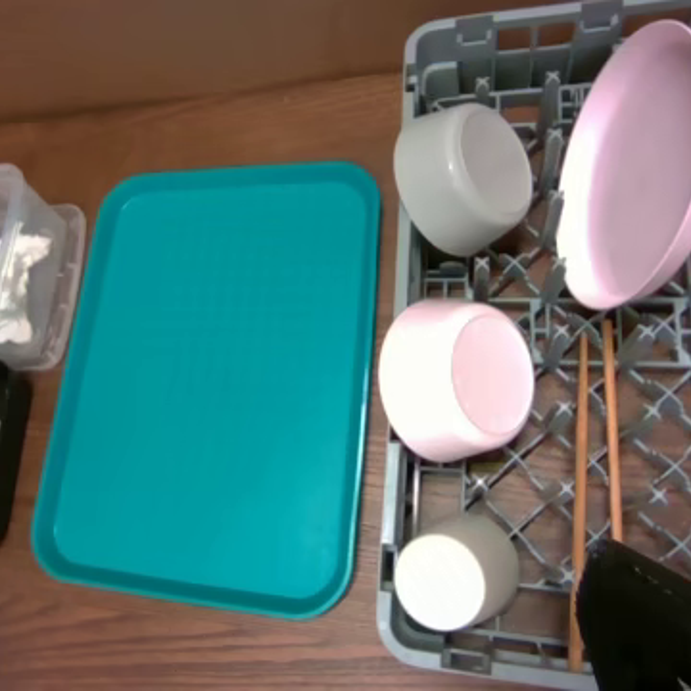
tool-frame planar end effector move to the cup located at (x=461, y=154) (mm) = right by 126, then up by 10
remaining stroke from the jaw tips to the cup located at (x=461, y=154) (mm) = 382
